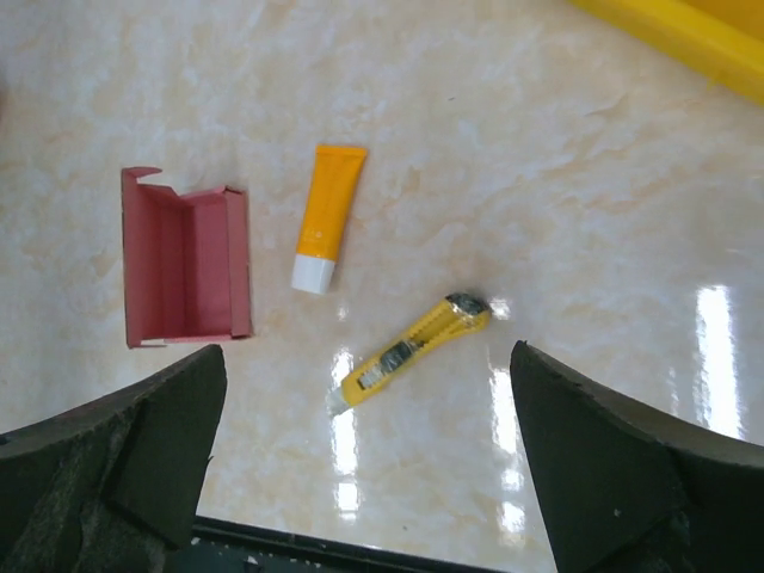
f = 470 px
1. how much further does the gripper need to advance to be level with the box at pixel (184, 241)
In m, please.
around 0.227 meters
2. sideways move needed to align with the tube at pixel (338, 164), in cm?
3.0 centimeters left
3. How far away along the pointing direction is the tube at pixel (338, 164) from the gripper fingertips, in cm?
around 23.1 centimeters
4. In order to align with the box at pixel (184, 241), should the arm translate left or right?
left
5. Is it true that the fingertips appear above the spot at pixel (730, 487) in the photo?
yes
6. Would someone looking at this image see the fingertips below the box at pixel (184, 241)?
yes
